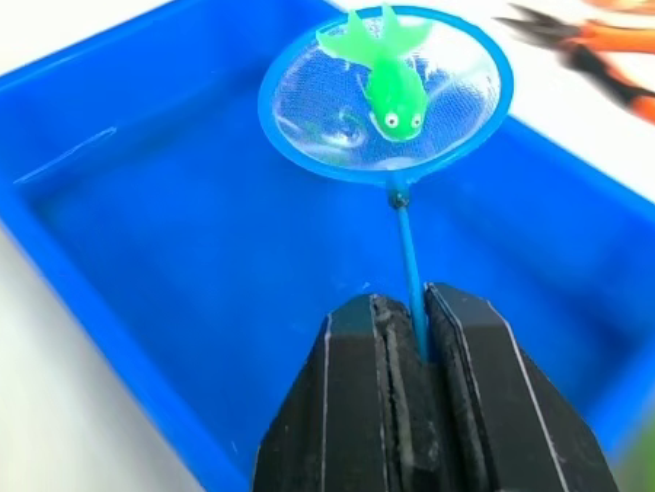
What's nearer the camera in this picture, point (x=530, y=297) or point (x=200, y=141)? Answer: That would be point (x=530, y=297).
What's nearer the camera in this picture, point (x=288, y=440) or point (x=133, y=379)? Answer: That would be point (x=288, y=440).
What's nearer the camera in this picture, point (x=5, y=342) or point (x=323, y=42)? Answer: That would be point (x=323, y=42).
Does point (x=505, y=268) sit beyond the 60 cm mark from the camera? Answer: no
